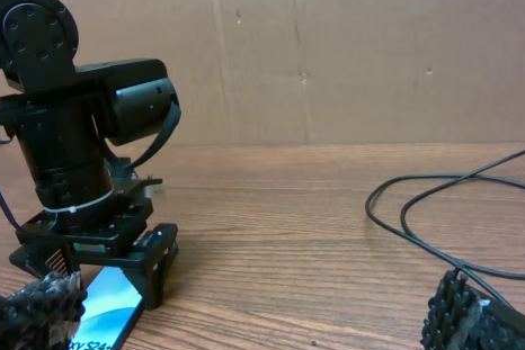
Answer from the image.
In the photo, the phone is found to the left of the gripper.
Measured from the camera, the phone is 359 mm away.
Seen from the wrist camera, the phone sits off the gripper axis vertically, at 204 mm down.
